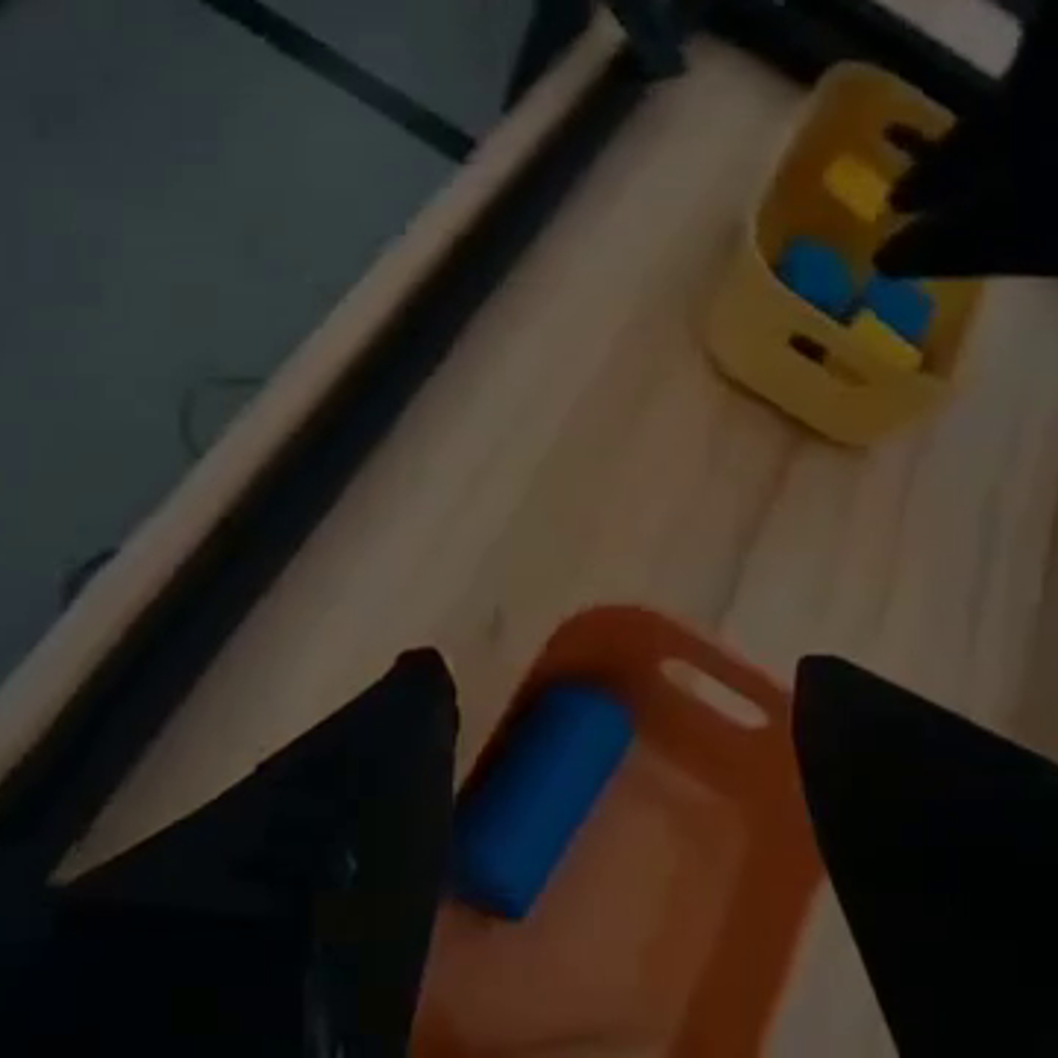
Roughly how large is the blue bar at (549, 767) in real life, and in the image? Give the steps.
Physical size ≈ 6.7 cm
Edge pixels: (467, 900), (598, 688)
Size in pixels = √((598 − 467)² + (900 − 688)²) = 249 px
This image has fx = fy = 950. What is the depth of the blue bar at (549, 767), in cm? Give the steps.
Depth = focal length × physical size / size in pixels = 950 × 6.7 / 249 = 25.6 cm
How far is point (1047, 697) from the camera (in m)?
0.361
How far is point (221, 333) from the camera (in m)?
1.339
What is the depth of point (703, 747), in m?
0.288
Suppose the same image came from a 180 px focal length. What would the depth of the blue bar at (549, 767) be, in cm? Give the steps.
Depth = focal length × physical size / size in pixels = 180 × 6.7 / 249 = 4.8 cm
